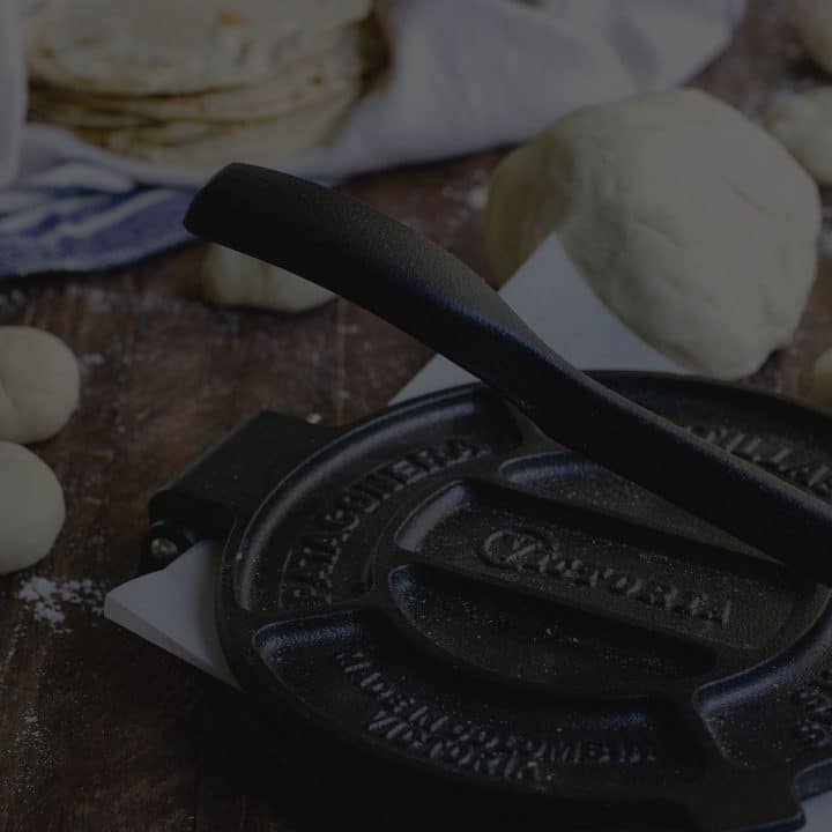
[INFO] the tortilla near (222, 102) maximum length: 148 millimeters
